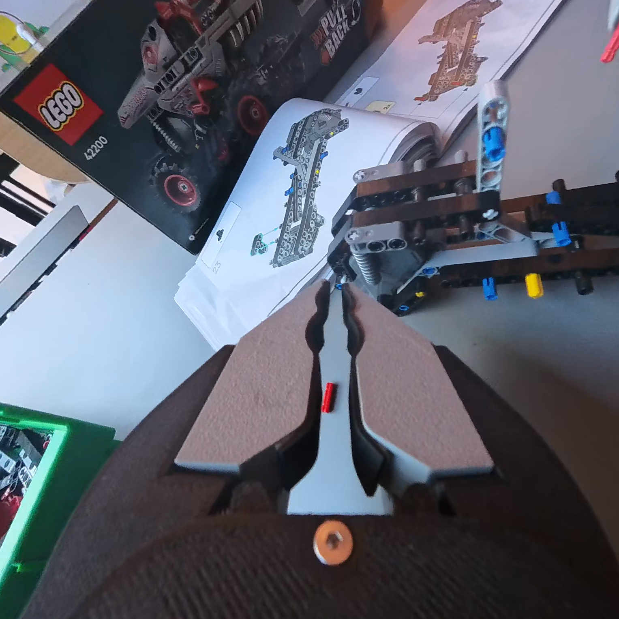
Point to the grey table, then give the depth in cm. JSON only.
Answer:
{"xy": [579, 389], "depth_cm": 11.9}

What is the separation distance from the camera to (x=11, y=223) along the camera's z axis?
1891mm

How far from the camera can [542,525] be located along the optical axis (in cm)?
5.1

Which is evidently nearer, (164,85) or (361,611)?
(361,611)

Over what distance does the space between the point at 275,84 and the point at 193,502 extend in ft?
1.008

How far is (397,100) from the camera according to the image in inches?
9.76

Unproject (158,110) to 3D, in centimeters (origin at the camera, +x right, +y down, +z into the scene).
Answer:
(-9.9, -13.4, 23.5)

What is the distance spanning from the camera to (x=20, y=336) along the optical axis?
1.289 ft

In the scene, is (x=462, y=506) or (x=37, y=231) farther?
(x=37, y=231)

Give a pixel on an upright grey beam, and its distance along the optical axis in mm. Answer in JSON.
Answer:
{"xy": [493, 128], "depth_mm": 91}

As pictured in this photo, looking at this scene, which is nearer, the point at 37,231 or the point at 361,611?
the point at 361,611

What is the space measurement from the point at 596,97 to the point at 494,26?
115 millimetres

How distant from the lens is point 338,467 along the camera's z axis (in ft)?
0.506

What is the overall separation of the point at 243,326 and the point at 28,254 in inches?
18.64

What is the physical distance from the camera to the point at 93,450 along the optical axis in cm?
19.3

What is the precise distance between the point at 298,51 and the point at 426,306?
0.248m

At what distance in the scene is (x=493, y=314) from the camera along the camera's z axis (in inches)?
5.83

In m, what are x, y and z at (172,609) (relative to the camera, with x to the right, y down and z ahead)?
(-0.018, 0.040, 0.044)

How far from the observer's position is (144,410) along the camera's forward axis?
24.0 centimetres
